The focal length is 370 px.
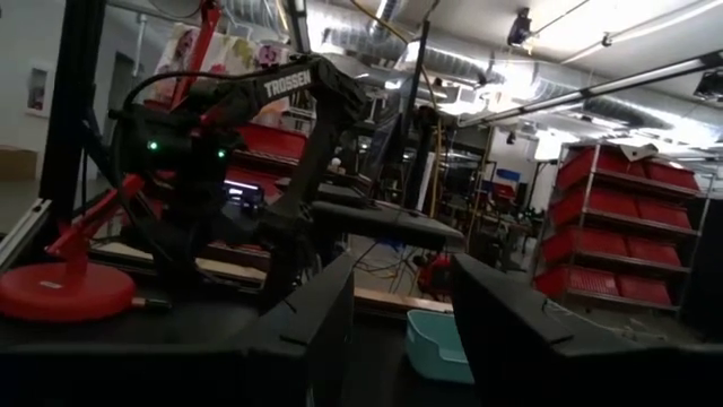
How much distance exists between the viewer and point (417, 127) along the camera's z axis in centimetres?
130.9

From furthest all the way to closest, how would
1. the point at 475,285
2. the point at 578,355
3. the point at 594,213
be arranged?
the point at 594,213 → the point at 475,285 → the point at 578,355

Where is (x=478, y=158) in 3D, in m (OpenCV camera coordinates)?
(1.624, -0.660, 5.235)

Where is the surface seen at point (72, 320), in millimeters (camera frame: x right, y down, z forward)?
(-344, 136, 428)

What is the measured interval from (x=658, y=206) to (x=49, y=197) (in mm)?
3829

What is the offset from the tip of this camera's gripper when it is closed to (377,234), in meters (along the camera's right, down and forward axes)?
(0.024, 0.058, 0.851)

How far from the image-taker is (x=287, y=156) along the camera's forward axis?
2433mm

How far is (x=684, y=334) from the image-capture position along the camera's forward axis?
3126 mm

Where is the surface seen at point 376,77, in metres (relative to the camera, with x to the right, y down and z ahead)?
(0.167, -1.741, 5.007)

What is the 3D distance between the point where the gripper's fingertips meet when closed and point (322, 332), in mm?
49

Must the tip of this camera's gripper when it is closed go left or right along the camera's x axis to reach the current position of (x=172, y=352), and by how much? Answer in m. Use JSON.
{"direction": "left", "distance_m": 0.029}

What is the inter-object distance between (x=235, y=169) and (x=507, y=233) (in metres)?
3.561

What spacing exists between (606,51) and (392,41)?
236.6 cm

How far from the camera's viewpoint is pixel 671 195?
9.867 feet

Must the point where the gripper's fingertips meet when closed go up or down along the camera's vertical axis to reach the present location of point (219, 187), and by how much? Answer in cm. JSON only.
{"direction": "up", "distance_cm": 4.1}

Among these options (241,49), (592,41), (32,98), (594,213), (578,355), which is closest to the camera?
(578,355)

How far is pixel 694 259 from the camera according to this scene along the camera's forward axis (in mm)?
3080

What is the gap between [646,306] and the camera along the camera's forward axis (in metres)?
3.122

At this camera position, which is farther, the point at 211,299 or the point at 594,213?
the point at 594,213

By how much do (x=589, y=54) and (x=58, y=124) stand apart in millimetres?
4925

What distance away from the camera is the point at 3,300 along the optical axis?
1.353 feet

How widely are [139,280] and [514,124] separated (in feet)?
17.954

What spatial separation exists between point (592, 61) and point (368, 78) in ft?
8.845

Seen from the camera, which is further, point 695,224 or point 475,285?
point 695,224

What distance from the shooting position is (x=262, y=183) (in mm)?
2428

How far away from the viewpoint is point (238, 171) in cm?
241.6
